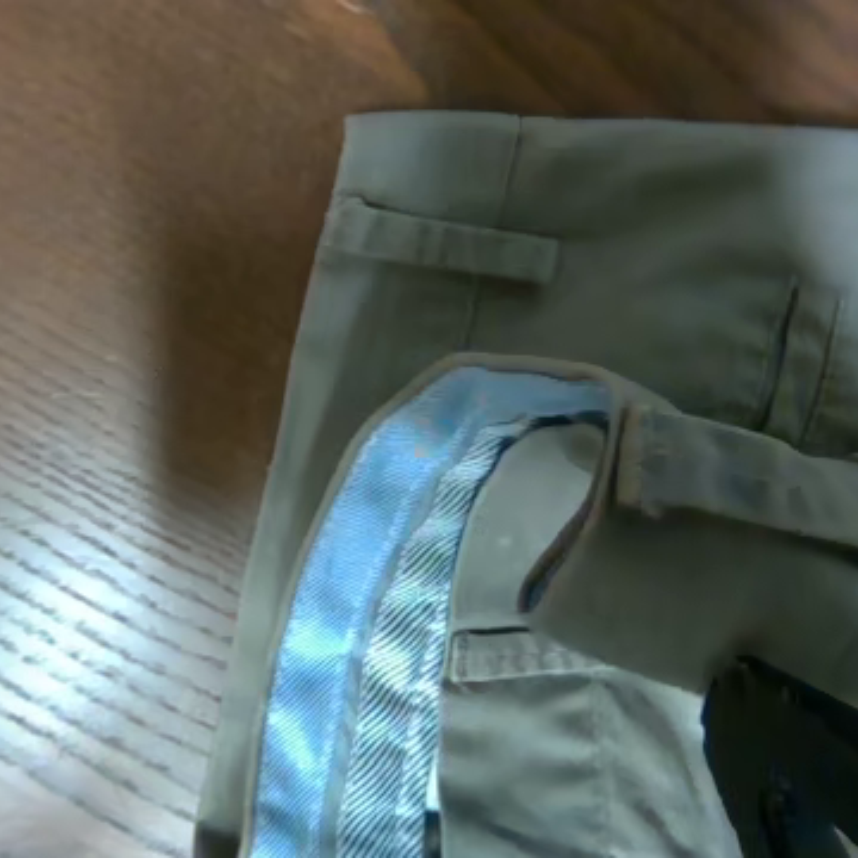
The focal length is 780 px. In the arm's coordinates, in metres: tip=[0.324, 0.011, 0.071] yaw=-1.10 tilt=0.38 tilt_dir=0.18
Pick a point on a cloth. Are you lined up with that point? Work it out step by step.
Cloth: pixel (828, 282)
Where the gripper would land: (297, 543)
Error right in the image ≈ 0.121 m
Error up in the image ≈ 0.062 m
Image right, in the arm's axes = (cos(yaw), sin(yaw)) = (cos(-1.10), sin(-1.10)) = (0.454, -0.891)
Image up, in the arm's axes = (-sin(yaw), cos(yaw)) = (0.891, 0.454)
Move = error right × image right + error up × image up = 0.121 × (0.454, -0.891) + 0.062 × (0.891, 0.454) = (0.110, -0.080) m
Target = tip + move = (0.324, 0.011) + (0.110, -0.080) = (0.434, -0.069) m
Distance to move = √(0.110² + (-0.080)²) = 0.136 m
Lined up (within 0.02 m)? 0.136 ≥ 0.02, so no
